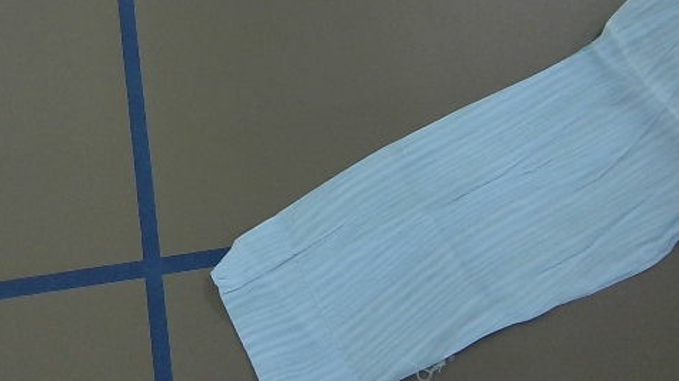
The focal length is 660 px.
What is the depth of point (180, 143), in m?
0.41
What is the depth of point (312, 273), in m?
0.39
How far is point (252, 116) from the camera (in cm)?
41.4
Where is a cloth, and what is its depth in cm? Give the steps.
Location: (553, 189)
Edge pixels: (467, 107), (590, 293)
Span in pixels = √((590 - 467)² + (293 - 107)²) = 223 px
True span ≈ 13.0 cm
Depth = focal length × true span / span in pixels = 660 × 13.0 / 223 = 38.5 cm
